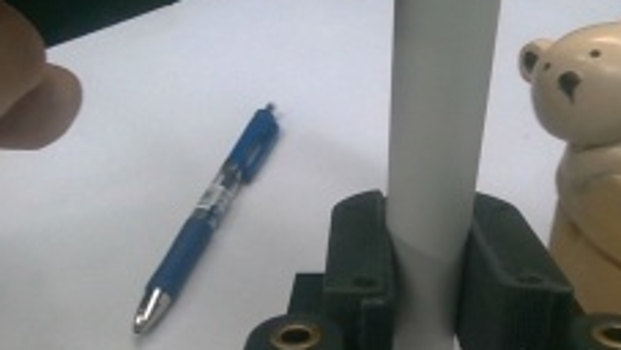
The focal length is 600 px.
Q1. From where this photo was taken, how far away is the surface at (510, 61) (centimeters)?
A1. About 32.3 cm

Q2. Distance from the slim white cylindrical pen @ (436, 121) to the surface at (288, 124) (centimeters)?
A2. About 25.0 cm

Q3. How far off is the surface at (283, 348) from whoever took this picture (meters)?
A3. About 0.063 m

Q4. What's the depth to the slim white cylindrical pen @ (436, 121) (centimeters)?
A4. About 6.6 cm

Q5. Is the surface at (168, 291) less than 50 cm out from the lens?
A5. Yes

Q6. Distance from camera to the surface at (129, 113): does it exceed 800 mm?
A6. No

